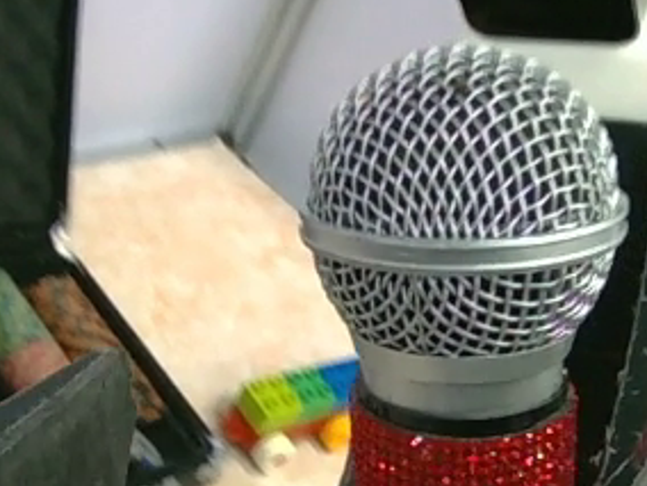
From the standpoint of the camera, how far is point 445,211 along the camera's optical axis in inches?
5.45

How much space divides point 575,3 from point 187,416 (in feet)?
1.573

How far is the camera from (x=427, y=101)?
145 millimetres

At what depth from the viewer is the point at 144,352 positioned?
0.664 m

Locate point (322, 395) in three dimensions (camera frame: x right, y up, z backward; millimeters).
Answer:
(0, -107, -692)

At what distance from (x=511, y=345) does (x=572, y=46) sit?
0.099 metres

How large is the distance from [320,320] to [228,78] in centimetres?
30.3

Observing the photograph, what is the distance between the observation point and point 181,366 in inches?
28.59

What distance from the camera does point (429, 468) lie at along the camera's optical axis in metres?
0.152

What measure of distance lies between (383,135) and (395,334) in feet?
0.097

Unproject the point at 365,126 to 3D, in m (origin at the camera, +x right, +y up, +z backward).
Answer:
(0.007, 0.017, -0.147)

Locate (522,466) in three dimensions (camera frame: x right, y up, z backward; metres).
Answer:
(0.031, -0.035, -0.153)

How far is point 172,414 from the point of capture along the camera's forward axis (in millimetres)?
637

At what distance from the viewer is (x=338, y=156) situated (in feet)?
0.488

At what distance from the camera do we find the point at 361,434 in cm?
16.2

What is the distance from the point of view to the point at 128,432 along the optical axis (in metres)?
0.155
